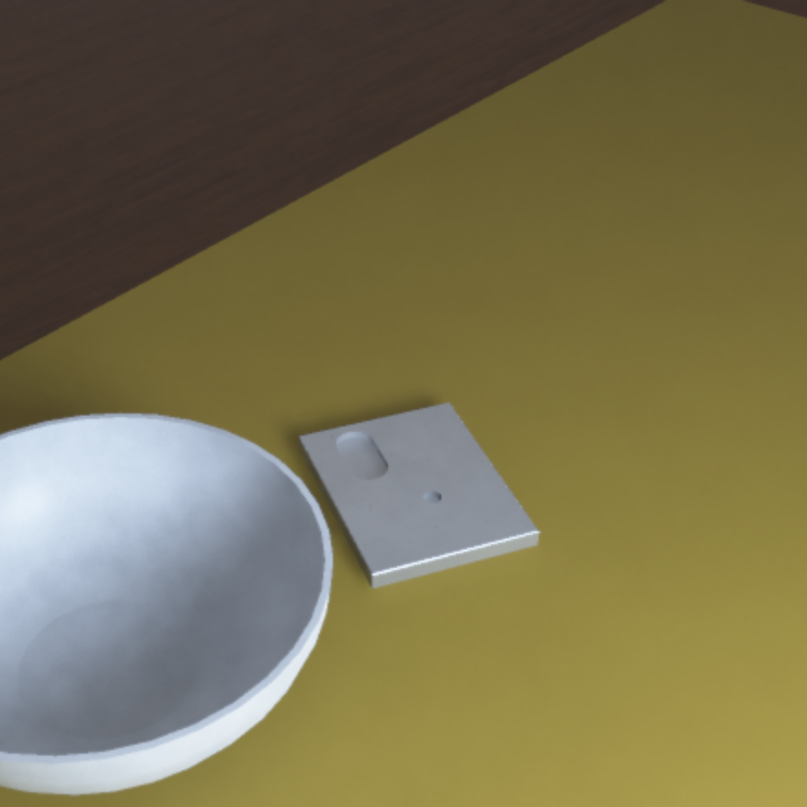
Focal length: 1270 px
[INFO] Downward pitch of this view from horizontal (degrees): 38°
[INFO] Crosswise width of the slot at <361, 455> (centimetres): 2 cm
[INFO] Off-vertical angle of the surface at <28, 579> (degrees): 55°
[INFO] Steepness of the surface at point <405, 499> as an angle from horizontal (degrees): 0°
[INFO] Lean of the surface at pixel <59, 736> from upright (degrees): 82°
